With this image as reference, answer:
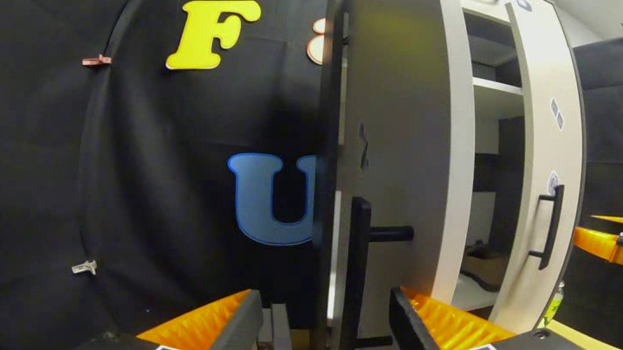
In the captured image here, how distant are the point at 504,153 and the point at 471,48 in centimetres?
34.1

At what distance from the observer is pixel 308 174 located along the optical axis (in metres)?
0.867

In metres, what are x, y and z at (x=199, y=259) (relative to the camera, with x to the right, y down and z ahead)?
(-0.360, 0.308, 0.801)

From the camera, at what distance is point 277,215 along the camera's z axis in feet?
2.809

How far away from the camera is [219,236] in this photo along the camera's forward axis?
0.817 metres

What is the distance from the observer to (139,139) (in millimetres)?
725

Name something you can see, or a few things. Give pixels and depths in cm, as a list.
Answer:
- cabinet [496, 95]: 42.0 cm

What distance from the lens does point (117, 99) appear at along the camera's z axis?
26.97 inches

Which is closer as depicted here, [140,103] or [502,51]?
[502,51]

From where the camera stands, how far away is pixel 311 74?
2.797ft

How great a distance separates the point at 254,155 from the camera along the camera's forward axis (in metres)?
0.830

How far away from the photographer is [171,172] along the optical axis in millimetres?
765

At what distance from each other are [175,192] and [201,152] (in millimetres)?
161

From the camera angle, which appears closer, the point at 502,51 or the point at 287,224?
the point at 502,51

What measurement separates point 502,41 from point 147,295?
131.8 centimetres

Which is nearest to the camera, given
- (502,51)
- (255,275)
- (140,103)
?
(502,51)

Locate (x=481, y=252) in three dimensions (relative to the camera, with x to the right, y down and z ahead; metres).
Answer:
(0.377, 0.203, 0.516)

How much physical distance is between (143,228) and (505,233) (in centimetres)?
106.3
